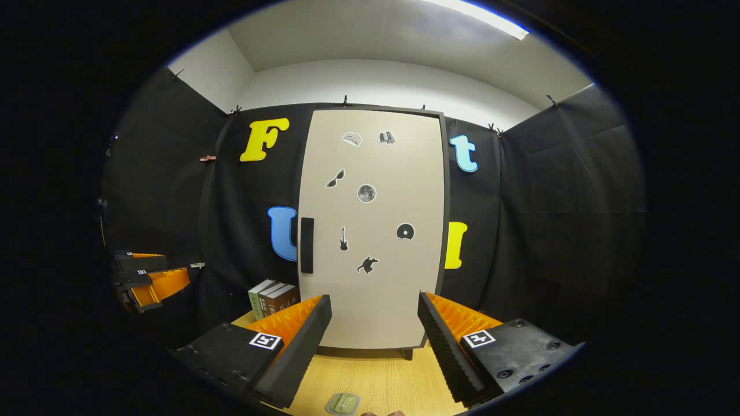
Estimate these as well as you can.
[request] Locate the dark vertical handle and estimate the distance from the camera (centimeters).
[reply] (307, 246), 39.6 cm
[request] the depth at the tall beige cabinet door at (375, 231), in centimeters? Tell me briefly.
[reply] I'd estimate 42.7 cm.
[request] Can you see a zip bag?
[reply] no
